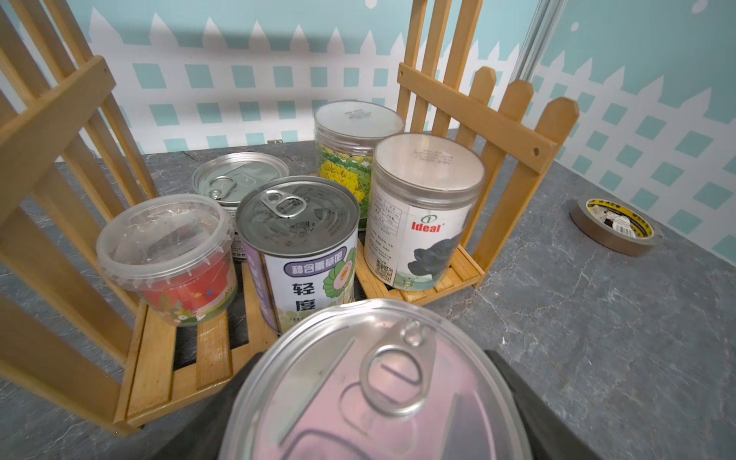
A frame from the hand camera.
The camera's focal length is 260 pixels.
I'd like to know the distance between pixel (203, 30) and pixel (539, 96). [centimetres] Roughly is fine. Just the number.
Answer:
67
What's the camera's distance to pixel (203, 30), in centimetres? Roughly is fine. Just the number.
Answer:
35
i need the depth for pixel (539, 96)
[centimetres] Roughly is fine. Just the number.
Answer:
60
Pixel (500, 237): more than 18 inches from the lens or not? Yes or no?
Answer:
no
